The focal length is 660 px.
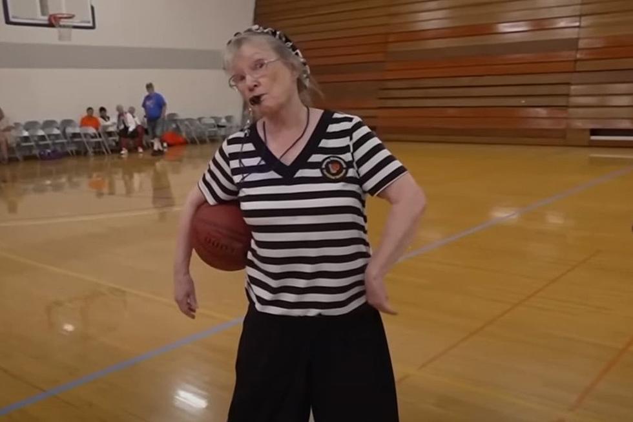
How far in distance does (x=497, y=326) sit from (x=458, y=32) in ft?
42.1

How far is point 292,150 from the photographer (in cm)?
186

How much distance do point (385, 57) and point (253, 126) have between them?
15499 mm

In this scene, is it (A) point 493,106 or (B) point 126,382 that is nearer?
(B) point 126,382

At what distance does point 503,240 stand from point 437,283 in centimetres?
144

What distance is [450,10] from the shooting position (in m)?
15.6

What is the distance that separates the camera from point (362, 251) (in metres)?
1.90

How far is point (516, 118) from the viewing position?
1474 cm

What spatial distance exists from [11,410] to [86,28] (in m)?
14.5

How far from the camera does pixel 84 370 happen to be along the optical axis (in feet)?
11.4

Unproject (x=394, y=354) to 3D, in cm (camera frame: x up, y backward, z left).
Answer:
(-78, -356, -43)

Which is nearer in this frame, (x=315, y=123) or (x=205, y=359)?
(x=315, y=123)

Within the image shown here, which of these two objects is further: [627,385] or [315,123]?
[627,385]

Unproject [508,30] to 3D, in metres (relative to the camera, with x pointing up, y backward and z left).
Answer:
(4.07, -14.77, -4.31)

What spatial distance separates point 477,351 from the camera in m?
3.54

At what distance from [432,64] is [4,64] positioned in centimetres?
983

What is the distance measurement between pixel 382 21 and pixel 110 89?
7147mm

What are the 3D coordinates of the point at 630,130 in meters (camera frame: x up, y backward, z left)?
(1.63, -13.33, -6.37)

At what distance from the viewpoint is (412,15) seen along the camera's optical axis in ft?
53.8

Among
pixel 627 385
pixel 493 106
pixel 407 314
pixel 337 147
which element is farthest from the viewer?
pixel 493 106

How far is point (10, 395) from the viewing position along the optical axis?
3.22 meters

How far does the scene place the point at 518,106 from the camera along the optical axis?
14.7 m

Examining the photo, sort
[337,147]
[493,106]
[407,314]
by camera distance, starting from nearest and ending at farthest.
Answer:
[337,147] → [407,314] → [493,106]
